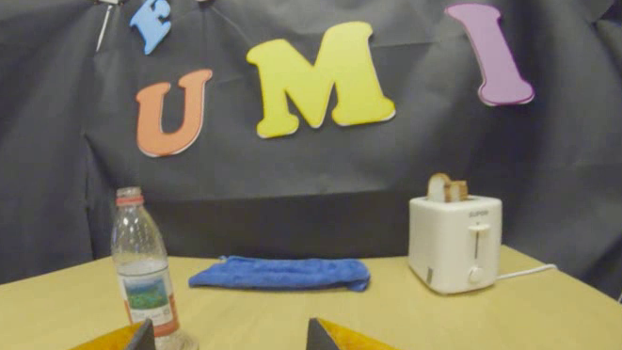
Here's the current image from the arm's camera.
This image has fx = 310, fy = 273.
Operator: Please give distance of the folded blue cloth located at <278, 274> from the white toaster located at <455, 243>. I need it in inches. Round it. Don't use digits.
Robot: thirteen inches
Operator: Depth reading at the folded blue cloth located at <278, 274> (inches)? Round it. Don't use digits.
Robot: twenty-one inches
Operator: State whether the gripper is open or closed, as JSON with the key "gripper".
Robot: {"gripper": "open"}
Operator: Depth reading at the bottle located at <144, 279> (inches)? Round it. Don't use digits.
Robot: ten inches
Operator: Estimate the depth separation of the spot at <249, 230> relative to the white toaster located at <455, 243>. I need it in inches. Round it. Don't use digits.
Robot: thirteen inches
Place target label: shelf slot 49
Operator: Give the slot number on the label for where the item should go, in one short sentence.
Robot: The item should go in shelf slot 49.
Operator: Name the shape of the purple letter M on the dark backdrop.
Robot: The M is yellow, not purple.
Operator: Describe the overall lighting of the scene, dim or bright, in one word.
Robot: Bright
